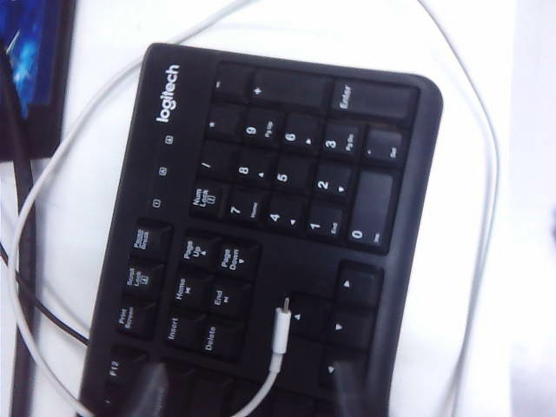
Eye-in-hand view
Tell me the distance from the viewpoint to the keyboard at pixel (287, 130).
17.8 centimetres.
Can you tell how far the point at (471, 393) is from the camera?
17.8 centimetres.
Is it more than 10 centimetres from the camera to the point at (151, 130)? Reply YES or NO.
YES.
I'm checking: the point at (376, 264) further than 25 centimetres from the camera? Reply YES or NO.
NO.
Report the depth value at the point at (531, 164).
17.8 centimetres.
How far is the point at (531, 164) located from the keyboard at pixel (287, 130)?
11.1 centimetres.
